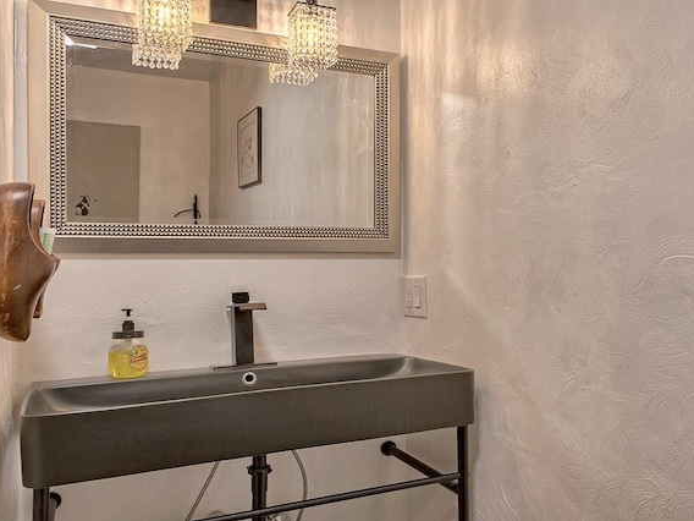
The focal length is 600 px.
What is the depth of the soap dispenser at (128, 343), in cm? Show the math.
Edges: (128, 308), (128, 378)
Actual span ≈ 16.8 cm
Span in pixels = 378 - 308 = 70 px
Distance from the camera = focal length × actual span / span in pixels = 600 × 16.8 / 70 = 144.0 cm
